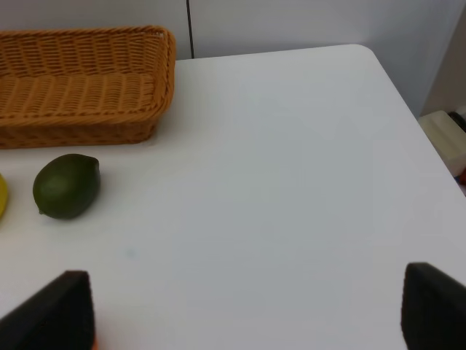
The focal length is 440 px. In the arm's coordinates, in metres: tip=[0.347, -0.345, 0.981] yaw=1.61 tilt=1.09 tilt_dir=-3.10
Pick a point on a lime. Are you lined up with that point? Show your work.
Lime: pixel (67, 186)
Where the gripper would land if it went straight down: below the picture
Offset right in the picture ≈ -0.169 m
Offset up in the picture ≈ 0.227 m
Picture right, in the arm's axes = (cos(yaw), sin(yaw)) = (cos(1.61), sin(1.61)) = (-0.039, 0.999)
Picture up, in the arm's axes = (-sin(yaw), cos(yaw)) = (-0.999, -0.039)
Move = offset right × picture right + offset up × picture up = -0.169 × (-0.039, 0.999) + 0.227 × (-0.999, -0.039) = (-0.220, -0.178) m
Goal = tip + move = (0.347, -0.345) + (-0.220, -0.178) = (0.127, -0.523) m
Distance to move = √((-0.220)² + (-0.178)²) = 0.283 m
Lined up (within 0.02 m)? 0.283 ≥ 0.02, so no
